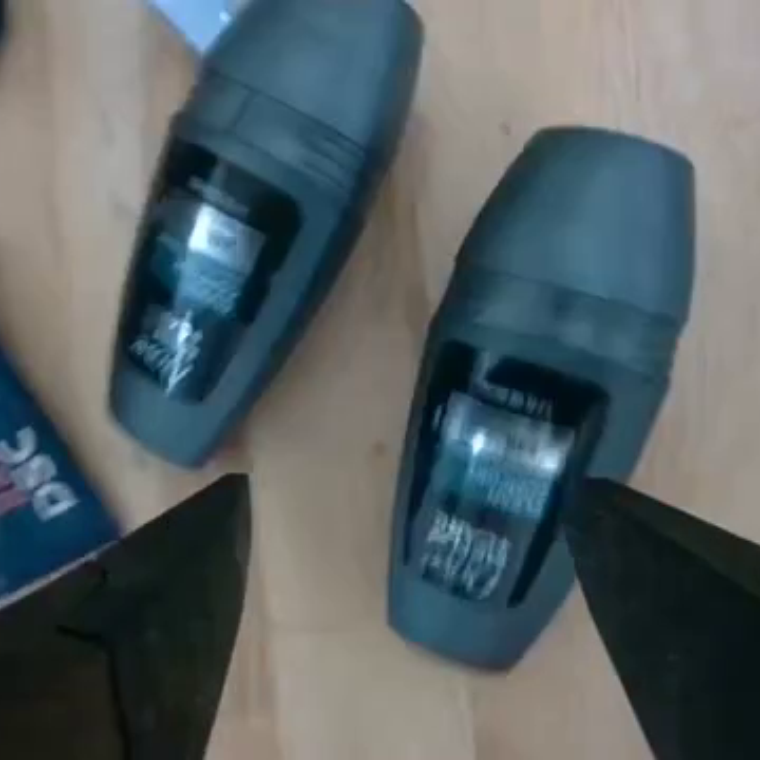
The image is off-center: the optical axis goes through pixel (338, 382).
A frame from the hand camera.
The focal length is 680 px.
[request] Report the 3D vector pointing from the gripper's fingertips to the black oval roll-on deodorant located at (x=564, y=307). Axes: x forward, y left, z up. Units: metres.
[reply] [0.008, -0.028, 0.032]
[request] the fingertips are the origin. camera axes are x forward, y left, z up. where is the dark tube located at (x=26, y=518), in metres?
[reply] [0.061, 0.090, -0.015]
